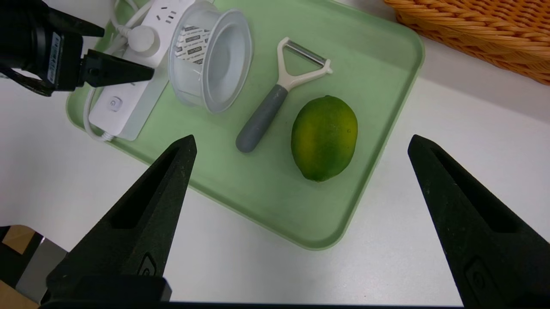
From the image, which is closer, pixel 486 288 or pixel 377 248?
pixel 486 288

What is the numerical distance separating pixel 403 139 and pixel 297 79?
0.442 feet

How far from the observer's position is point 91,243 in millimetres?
67

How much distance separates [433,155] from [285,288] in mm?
249

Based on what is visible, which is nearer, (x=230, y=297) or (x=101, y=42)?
(x=230, y=297)

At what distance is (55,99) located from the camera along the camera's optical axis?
1.224 feet

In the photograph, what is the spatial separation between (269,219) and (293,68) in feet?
0.59

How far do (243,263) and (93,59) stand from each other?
247mm

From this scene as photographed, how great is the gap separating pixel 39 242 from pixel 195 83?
44.0cm

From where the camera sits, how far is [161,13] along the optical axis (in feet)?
1.09

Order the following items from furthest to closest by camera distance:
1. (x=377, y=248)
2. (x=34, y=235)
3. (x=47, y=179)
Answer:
1. (x=34, y=235)
2. (x=47, y=179)
3. (x=377, y=248)

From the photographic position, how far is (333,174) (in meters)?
0.27

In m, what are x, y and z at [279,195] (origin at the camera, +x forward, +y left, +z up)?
(0.314, -0.002, -0.045)

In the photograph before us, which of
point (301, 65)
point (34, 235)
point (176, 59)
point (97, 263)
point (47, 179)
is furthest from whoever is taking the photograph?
point (34, 235)

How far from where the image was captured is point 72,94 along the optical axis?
36.5cm

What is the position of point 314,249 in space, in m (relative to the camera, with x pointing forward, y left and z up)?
(0.291, -0.039, -0.098)

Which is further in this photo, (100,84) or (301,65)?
(301,65)

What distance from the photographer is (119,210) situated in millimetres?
78

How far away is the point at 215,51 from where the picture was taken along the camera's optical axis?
0.26 meters

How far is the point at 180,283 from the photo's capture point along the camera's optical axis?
0.32 metres

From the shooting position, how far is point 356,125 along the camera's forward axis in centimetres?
26.7

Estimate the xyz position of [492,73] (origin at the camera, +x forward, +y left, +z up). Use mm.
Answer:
(302, -236, 91)
